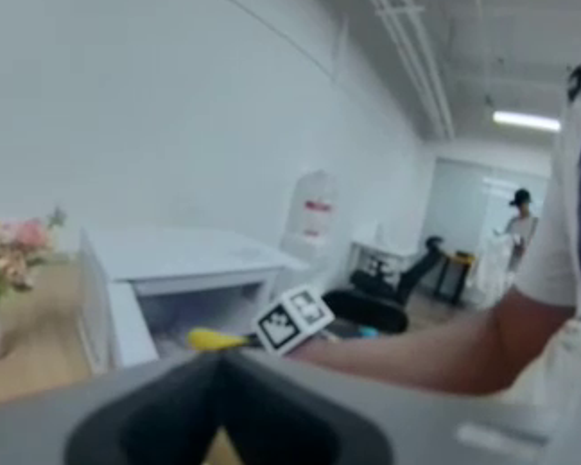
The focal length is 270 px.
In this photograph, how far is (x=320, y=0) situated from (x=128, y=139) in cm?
196.7

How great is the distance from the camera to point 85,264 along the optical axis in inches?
17.04

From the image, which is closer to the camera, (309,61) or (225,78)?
(225,78)

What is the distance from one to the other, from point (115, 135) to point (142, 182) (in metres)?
0.241

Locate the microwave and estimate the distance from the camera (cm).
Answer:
(176, 268), 39.7 cm

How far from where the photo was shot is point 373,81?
9.344 ft

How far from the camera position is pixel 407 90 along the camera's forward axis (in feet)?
12.700

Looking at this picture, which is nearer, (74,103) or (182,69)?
(74,103)

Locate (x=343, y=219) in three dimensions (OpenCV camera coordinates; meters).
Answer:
(0.551, -0.128, 2.885)

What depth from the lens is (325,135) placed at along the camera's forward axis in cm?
222.7

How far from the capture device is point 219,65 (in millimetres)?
1230

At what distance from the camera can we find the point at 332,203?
203.2 cm

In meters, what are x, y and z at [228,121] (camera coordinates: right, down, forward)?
(-0.317, -0.610, 1.376)

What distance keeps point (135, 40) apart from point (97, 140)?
47.0 centimetres

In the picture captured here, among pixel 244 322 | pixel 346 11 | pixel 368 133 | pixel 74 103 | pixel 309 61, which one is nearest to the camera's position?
pixel 244 322

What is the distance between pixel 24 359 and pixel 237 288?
0.476m

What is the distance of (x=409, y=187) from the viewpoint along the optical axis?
15.930ft

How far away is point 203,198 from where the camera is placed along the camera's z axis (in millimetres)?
1372
